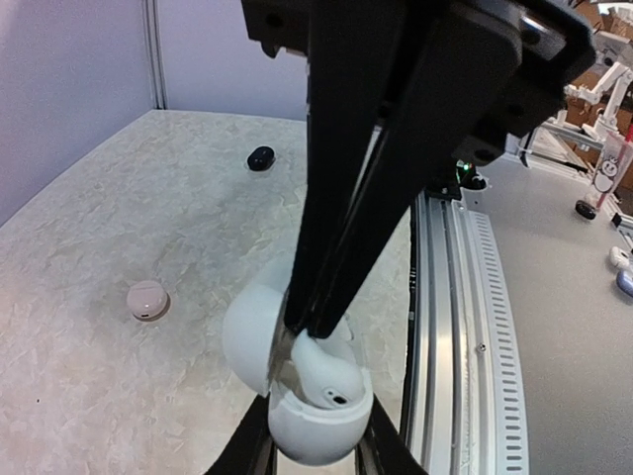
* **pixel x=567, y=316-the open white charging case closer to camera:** The open white charging case.
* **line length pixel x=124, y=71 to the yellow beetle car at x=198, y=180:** No yellow beetle car in this image.
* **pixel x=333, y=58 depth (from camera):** 54mm.
